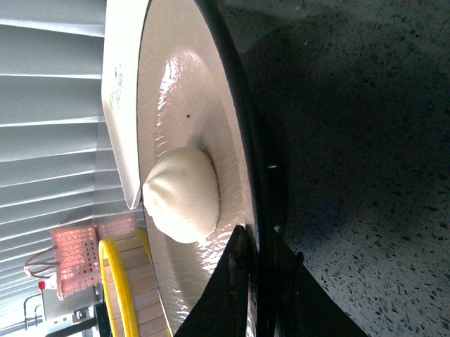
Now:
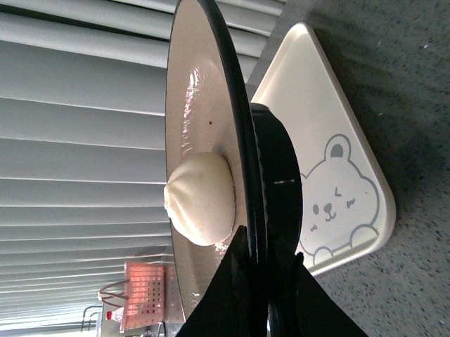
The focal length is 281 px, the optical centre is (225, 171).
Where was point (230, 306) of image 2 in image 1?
on the gripper
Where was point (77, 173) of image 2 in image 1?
out of view
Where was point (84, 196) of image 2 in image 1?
out of view
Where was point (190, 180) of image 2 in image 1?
moved
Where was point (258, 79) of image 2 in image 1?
out of view
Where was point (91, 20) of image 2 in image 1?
out of view
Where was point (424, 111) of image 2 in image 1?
out of view
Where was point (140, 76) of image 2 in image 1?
out of view
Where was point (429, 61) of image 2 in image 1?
out of view
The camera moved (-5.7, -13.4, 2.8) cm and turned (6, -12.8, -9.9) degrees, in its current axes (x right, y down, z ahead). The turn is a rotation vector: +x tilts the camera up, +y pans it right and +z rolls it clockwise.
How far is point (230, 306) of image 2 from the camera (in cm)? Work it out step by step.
Match in image 1: it moves with the camera, so can't triangulate
Depth by eye ≈ 6.3 cm
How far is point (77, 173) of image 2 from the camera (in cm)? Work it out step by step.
Match in image 1: out of view, so can't triangulate
Depth by eye ≈ 65.6 cm
